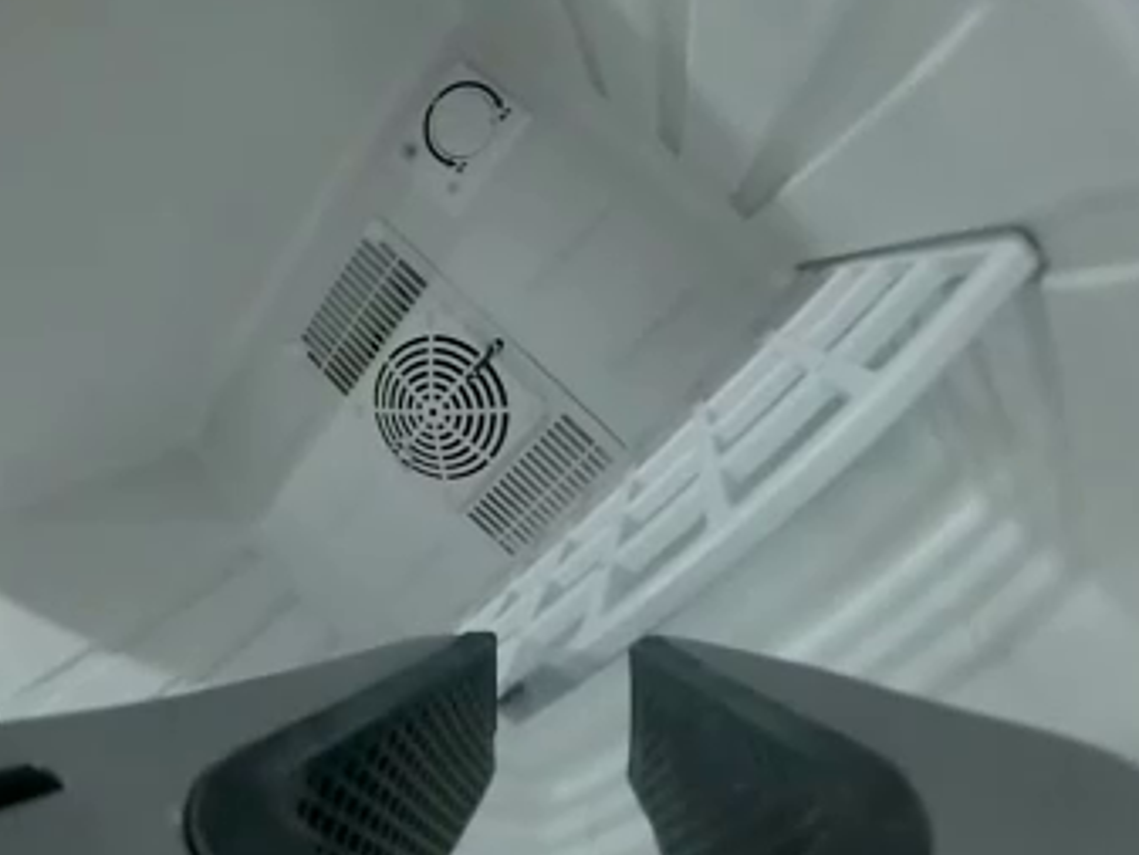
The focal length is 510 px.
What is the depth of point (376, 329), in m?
0.284
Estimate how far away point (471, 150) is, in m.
0.251
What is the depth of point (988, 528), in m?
0.200
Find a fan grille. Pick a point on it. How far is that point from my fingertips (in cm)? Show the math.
Where the fingertips would meet: at (514, 629), depth ≈ 10.7 cm
Fan grille: at (444, 403), depth ≈ 28.2 cm
Ahead = object depth - fingertip depth = 28.2 - 10.7 = 17.5 cm
Right of the fingertips ≈ -5.0 cm
Down from the fingertips ≈ -4.5 cm
Distance = √(ahead² + right² + down²) = √(17.5² + (-5.0)² + (-4.5)²) = 18.7 cm
